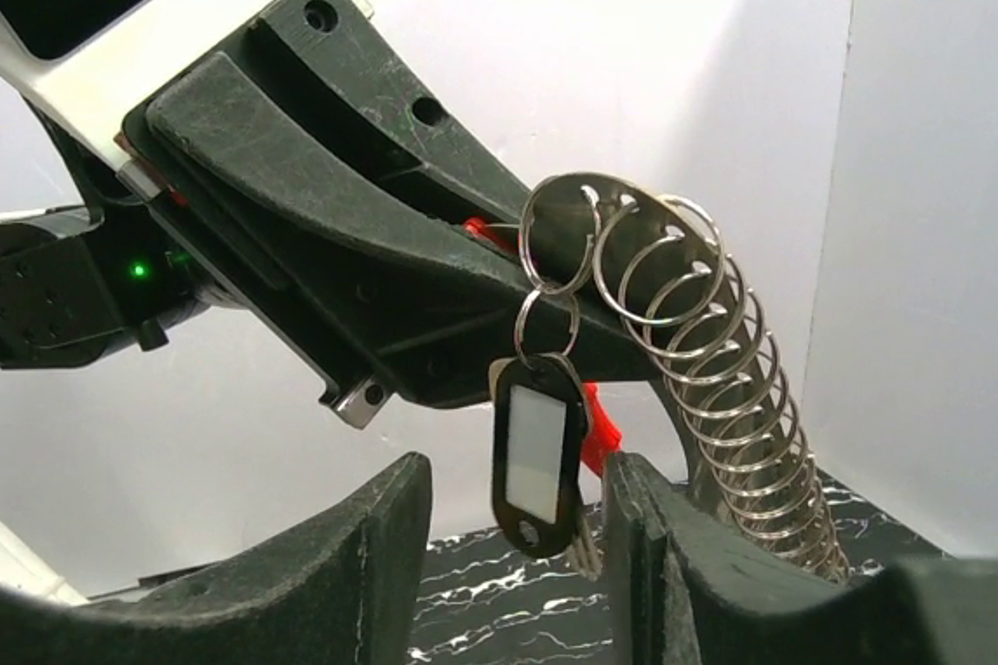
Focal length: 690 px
The arm nudges the white label at pixel column 537, row 450 directly toward the long metal spring coil at pixel column 727, row 397. In which image direction does the white label at pixel column 537, row 450 move, right or left? Right.
If the image were cropped to keep only x < width / 2, would the long metal spring coil at pixel column 727, row 397 be cut out? Yes.
